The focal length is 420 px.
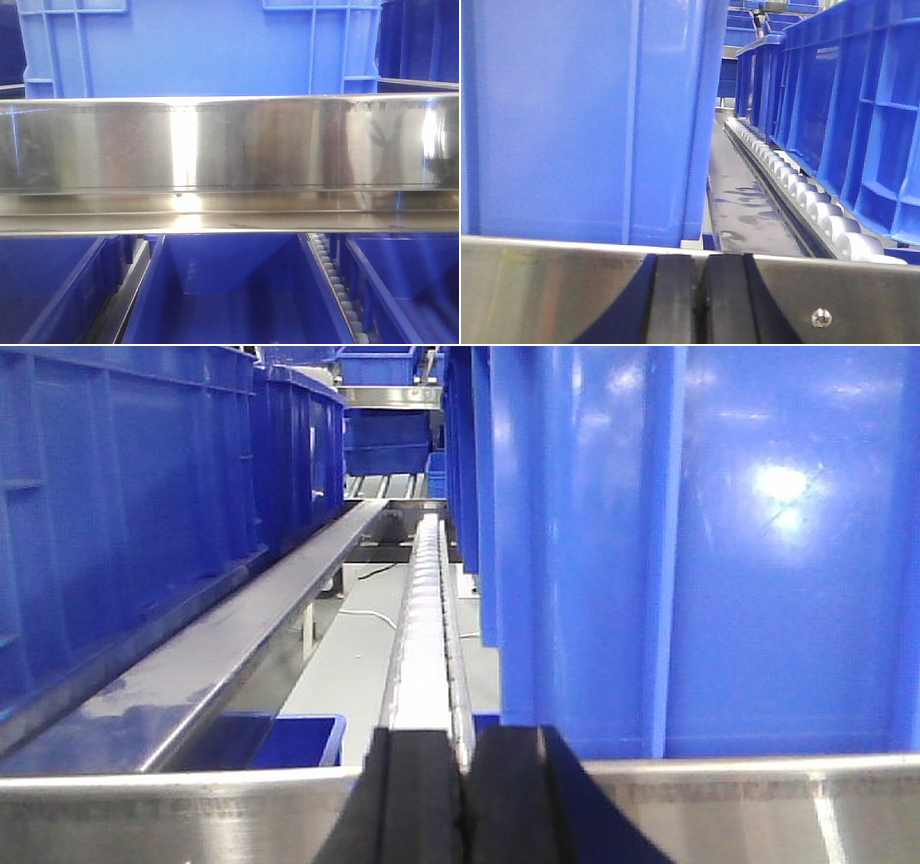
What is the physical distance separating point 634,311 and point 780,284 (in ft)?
0.473

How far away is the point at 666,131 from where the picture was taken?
21.3 cm

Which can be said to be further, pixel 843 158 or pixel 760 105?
pixel 760 105

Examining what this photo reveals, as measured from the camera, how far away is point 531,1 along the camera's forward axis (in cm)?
19.0

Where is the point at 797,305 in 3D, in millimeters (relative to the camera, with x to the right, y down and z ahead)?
(53, 67, 211)

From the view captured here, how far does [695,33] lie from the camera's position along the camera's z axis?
0.203 metres

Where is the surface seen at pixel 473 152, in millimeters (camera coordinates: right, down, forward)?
(-107, -10, 208)

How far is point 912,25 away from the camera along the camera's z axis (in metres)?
0.238

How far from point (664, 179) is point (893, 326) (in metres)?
0.135

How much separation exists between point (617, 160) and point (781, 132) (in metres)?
0.364

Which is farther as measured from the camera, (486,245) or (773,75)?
(773,75)

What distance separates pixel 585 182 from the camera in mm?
217

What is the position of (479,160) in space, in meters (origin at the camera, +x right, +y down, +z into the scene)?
(-0.105, -0.006, 0.210)

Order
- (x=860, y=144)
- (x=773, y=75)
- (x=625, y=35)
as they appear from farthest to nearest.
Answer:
(x=773, y=75), (x=860, y=144), (x=625, y=35)

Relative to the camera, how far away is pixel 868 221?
296 millimetres

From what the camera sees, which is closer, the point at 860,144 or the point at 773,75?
the point at 860,144

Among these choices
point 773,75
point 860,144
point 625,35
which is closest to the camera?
point 625,35

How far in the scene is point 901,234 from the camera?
271 mm

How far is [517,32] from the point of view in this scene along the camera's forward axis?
19.4 centimetres

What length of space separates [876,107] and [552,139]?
7.82 inches

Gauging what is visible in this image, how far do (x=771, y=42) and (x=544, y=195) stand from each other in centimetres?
43.5

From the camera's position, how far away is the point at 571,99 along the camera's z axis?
0.203 m

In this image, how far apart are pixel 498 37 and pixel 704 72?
0.099 m
